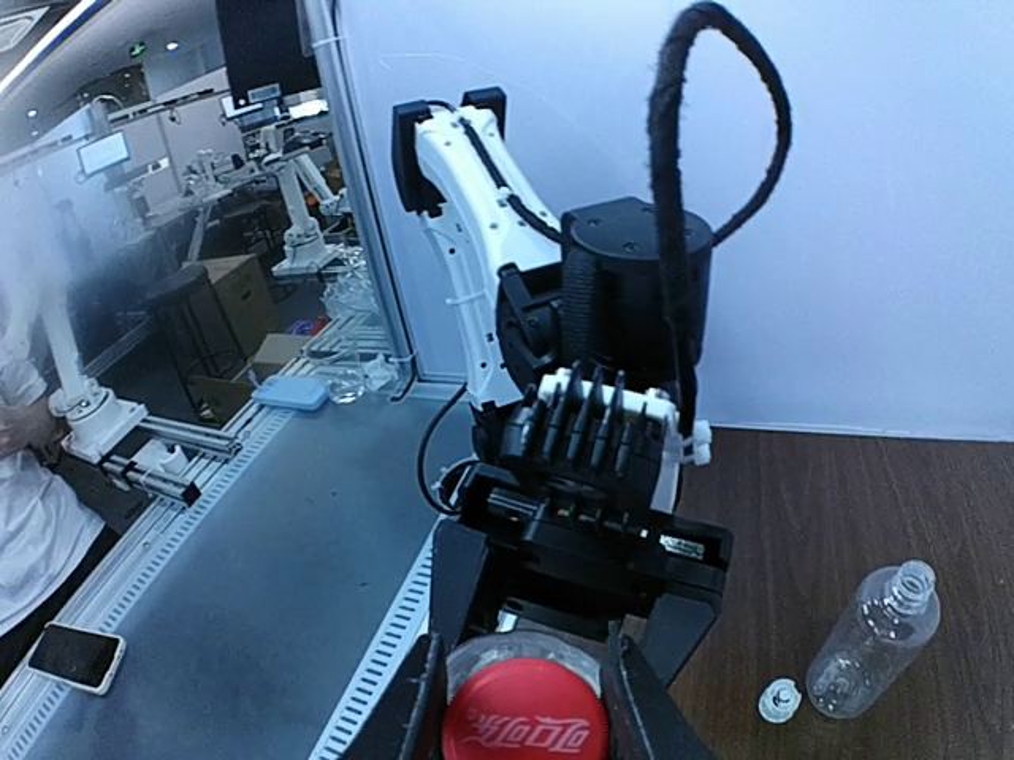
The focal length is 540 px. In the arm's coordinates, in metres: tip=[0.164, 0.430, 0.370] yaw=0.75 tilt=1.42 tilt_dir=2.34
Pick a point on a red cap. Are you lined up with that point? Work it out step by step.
Red cap: pixel (523, 708)
Going straight down, the gripper lands at: (523, 665)
Offset right in the picture ≈ 0.001 m
Offset up in the picture ≈ -0.012 m
Picture right, in the arm's axes = (cos(yaw), sin(yaw)) = (cos(0.75), sin(0.75)) = (0.732, 0.682)
Picture up, in the arm's axes = (-sin(yaw), cos(yaw)) = (-0.682, 0.732)
Move = offset right × picture right + offset up × picture up = 0.001 × (0.732, 0.682) + (-0.012) × (-0.682, 0.732) = (0.009, -0.008) m
Goal = tip + move = (0.164, 0.430) + (0.009, -0.008) = (0.173, 0.422) m
Length of the move = √(0.009² + (-0.008)²) = 0.012 m
Lined up (within 0.02 m)? 0.012 < 0.02, so yes
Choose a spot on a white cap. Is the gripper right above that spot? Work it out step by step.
White cap: pixel (780, 700)
Going straight down, the gripper lands at: (523, 665)
Offset right in the picture ≈ 0.178 m
Offset up in the picture ≈ 0.102 m (measured parallel to the ground, though from here the point appears below the landing spot)
Picture right, in the arm's axes = (cos(yaw), sin(yaw)) = (cos(0.75), sin(0.75)) = (0.732, 0.682)
Picture up, in the arm's axes = (-sin(yaw), cos(yaw)) = (-0.682, 0.732)
Move = offset right × picture right + offset up × picture up = 0.178 × (0.732, 0.682) + 0.102 × (-0.682, 0.732) = (0.061, 0.196) m
Goal = tip + move = (0.164, 0.430) + (0.061, 0.196) = (0.225, 0.626) m
Length of the move = √(0.061² + 0.196²) = 0.205 m
Lined up (within 0.02 m)? 0.205 ≥ 0.02, so no
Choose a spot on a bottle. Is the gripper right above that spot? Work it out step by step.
Bottle: pixel (892, 616)
Going straight down, the gripper lands at: (523, 665)
Offset right in the picture ≈ 0.223 m
Offset up in the picture ≈ 0.093 m
Picture right, in the arm's axes = (cos(yaw), sin(yaw)) = (cos(0.75), sin(0.75)) = (0.732, 0.682)
Picture up, in the arm's axes = (-sin(yaw), cos(yaw)) = (-0.682, 0.732)
Move = offset right × picture right + offset up × picture up = 0.223 × (0.732, 0.682) + 0.093 × (-0.682, 0.732) = (0.100, 0.220) m
Goal = tip + move = (0.164, 0.430) + (0.100, 0.220) = (0.264, 0.650) m
Length of the move = √(0.100² + 0.220²) = 0.242 m
Lined up (within 0.02 m)? 0.242 ≥ 0.02, so no
